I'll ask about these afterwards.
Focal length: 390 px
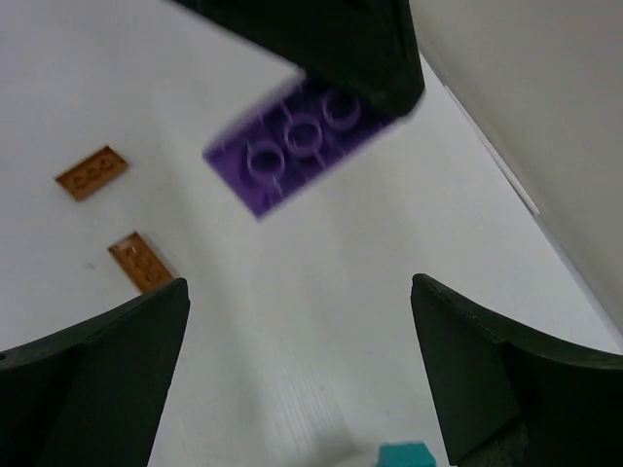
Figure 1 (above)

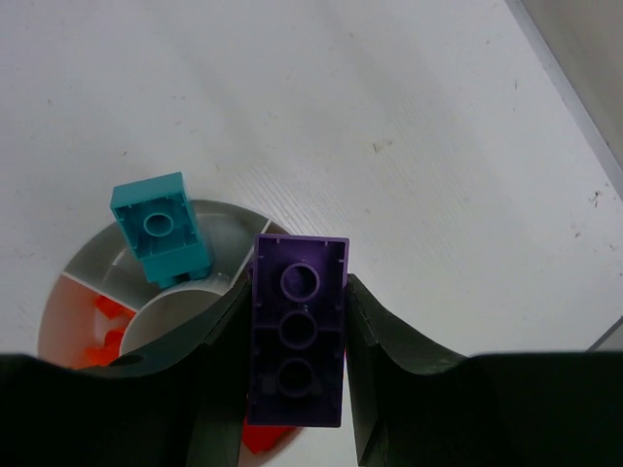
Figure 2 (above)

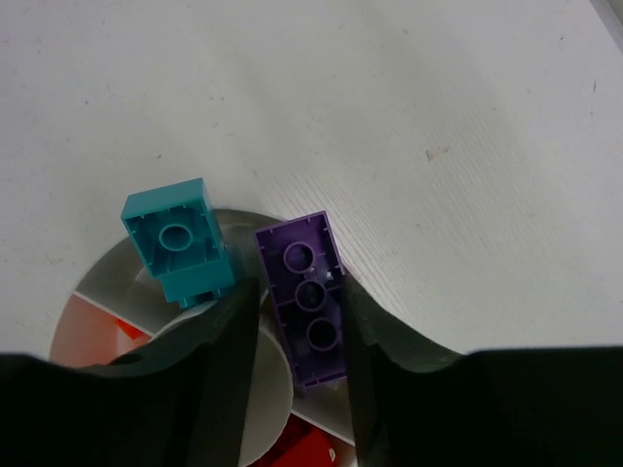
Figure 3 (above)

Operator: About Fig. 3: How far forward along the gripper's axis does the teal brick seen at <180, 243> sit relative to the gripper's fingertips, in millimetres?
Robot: ~15 mm
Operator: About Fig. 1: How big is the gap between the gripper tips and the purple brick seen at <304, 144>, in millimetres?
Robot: ~54 mm
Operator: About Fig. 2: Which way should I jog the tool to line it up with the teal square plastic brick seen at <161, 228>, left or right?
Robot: left
